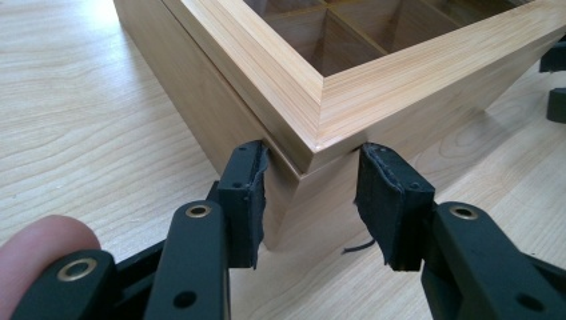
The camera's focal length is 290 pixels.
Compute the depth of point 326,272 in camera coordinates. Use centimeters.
The depth is 15.2 centimeters.
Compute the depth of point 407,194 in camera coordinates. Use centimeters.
The depth is 6.9 centimeters.
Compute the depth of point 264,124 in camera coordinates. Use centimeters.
The depth is 9.3 centimeters.
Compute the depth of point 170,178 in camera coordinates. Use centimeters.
The depth is 16.8 centimeters.
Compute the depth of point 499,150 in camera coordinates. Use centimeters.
The depth is 23.1 centimeters.
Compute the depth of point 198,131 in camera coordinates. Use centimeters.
The depth is 17.4 centimeters.
